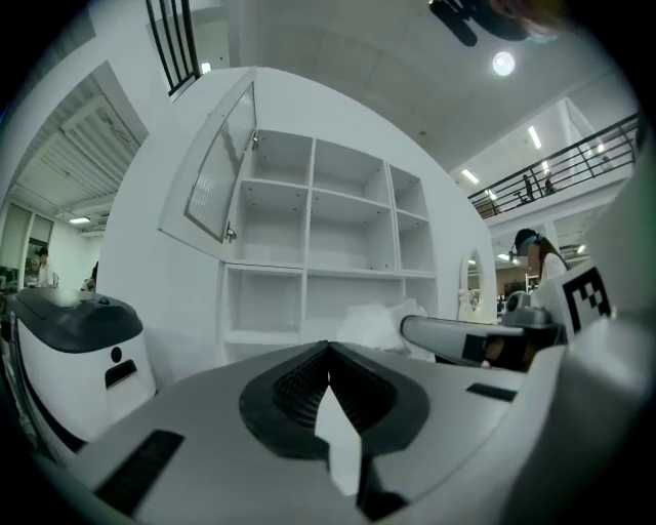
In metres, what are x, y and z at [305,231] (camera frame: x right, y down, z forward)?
(-0.076, -0.120, 0.557)

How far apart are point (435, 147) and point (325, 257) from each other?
537.2cm

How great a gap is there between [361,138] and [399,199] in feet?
2.07

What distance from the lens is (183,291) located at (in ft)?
1.64

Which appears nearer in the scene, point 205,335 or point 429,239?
point 205,335

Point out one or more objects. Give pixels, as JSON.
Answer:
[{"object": "pack", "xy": [373, 319]}]

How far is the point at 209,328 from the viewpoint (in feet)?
1.71

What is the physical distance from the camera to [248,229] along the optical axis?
2.375 feet

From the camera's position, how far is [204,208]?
0.29 metres

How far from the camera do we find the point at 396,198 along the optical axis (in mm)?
1022

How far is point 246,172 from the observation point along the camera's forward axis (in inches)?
22.30

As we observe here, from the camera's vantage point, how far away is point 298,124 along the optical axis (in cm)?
92.2

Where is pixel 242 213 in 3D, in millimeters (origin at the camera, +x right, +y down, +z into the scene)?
(-371, -221, 616)

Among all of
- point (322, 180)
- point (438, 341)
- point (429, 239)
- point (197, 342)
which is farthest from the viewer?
point (322, 180)

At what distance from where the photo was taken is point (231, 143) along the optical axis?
0.35 metres

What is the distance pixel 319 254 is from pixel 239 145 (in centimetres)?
60.0

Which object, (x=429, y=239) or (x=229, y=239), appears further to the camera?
(x=429, y=239)

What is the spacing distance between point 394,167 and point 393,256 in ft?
1.78
